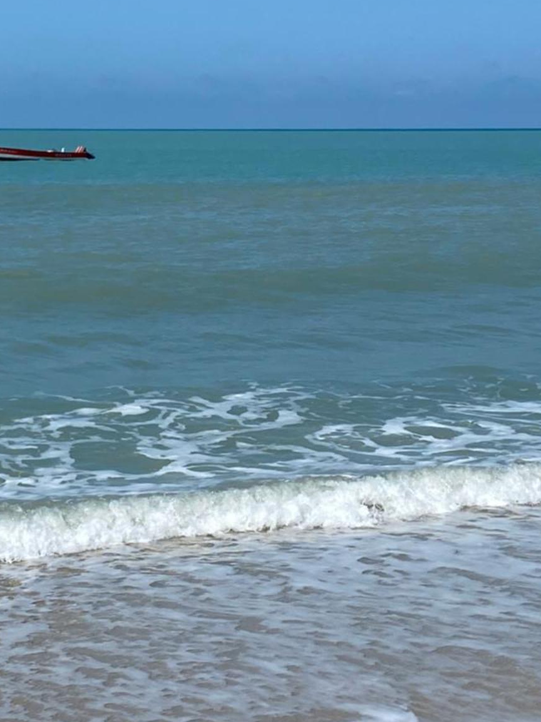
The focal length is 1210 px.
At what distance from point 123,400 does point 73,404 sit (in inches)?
18.9

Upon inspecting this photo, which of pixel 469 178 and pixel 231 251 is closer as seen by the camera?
pixel 231 251

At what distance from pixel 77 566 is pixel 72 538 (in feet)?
1.49

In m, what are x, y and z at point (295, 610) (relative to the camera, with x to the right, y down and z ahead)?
(0.13, 1.28, 6.35)

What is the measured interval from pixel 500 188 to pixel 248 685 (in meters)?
48.3

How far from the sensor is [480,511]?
8.28 m

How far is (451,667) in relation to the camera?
18.2ft

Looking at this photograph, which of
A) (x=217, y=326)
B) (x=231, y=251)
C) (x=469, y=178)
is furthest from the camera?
(x=469, y=178)

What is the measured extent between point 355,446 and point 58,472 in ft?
7.82

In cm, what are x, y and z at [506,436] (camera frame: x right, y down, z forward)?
(198, 63, 1014)

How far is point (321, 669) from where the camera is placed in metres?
5.54

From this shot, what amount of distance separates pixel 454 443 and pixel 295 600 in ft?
12.3

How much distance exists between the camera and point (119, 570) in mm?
7092

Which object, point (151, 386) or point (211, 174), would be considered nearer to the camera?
point (151, 386)

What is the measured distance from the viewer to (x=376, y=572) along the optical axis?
23.0 ft

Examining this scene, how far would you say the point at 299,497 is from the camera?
8.31m

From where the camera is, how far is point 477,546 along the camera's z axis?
7472 millimetres

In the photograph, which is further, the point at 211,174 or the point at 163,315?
the point at 211,174

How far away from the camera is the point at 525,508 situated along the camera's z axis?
27.5 feet

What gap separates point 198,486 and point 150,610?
2396mm

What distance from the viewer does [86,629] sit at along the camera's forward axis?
6.07 meters

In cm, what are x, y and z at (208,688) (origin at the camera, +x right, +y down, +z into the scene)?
(-27, 141, 534)

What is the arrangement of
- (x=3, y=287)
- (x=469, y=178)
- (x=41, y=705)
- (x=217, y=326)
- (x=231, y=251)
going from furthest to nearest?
(x=469, y=178) → (x=231, y=251) → (x=3, y=287) → (x=217, y=326) → (x=41, y=705)
